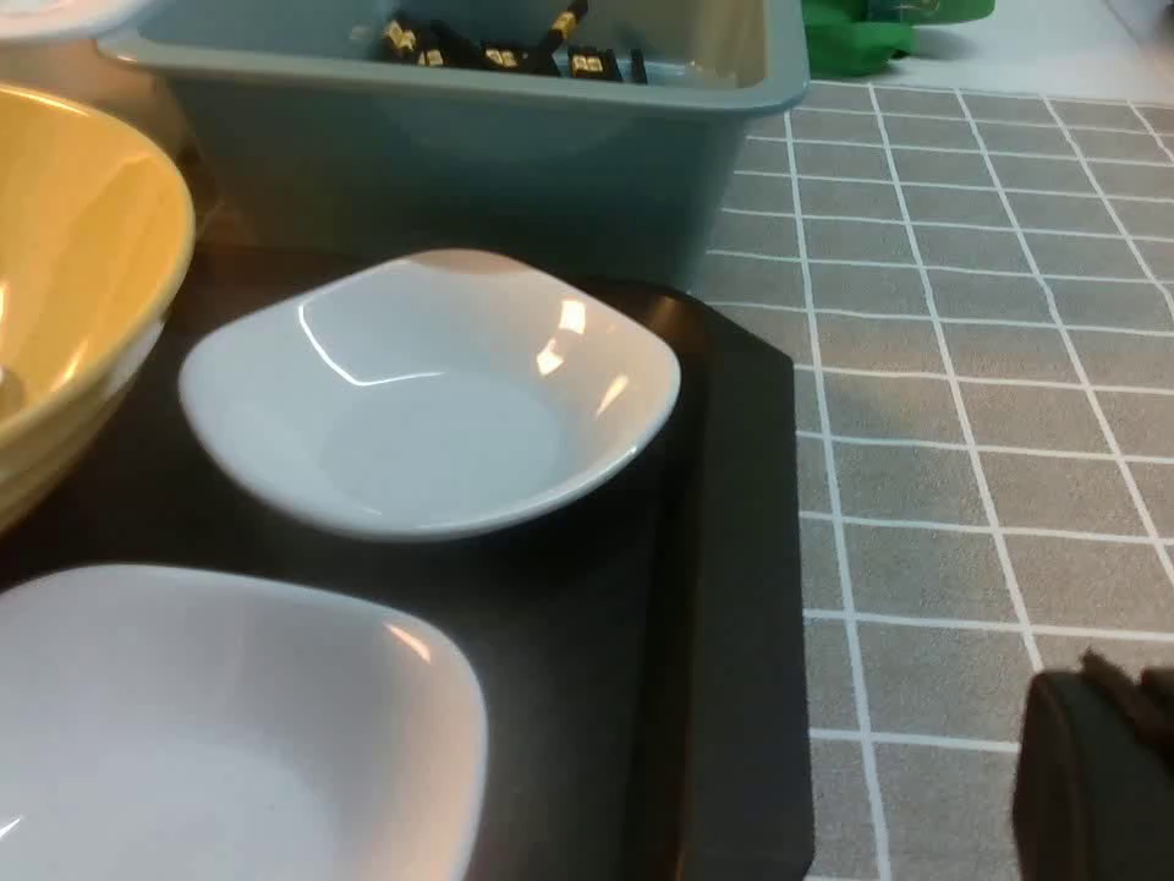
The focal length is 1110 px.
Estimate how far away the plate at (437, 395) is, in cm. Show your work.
Real span ~ 13.9 cm
Opposite edges: (229, 475), (636, 324)
Span in pixels = sqrt((636 - 229)**2 + (475 - 324)**2) = 434 px
Distance from the camera = focal length * real span / span in pixels = 1110 * 13.9 / 434 = 35.6 cm
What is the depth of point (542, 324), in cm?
39.4
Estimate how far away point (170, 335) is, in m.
0.407
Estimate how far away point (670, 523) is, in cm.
33.2
